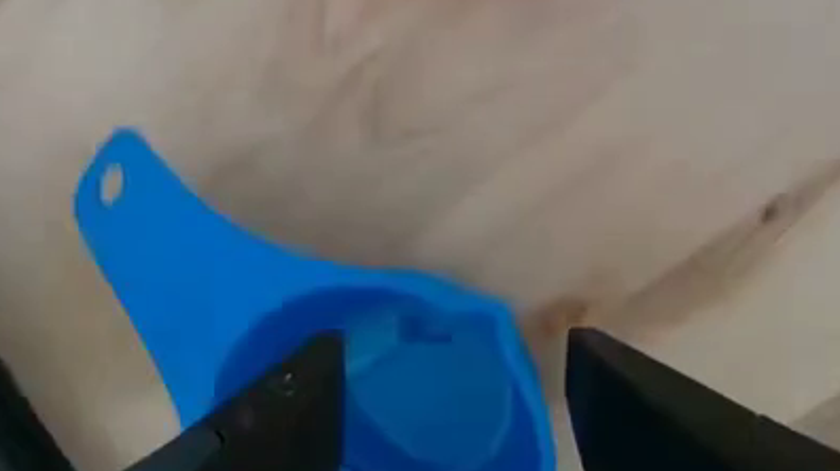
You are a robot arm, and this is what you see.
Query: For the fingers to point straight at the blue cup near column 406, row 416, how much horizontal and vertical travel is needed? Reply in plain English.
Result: I'd say 6 mm left and 50 mm down.
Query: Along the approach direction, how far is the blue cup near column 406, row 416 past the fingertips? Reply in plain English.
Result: 59 mm forward.
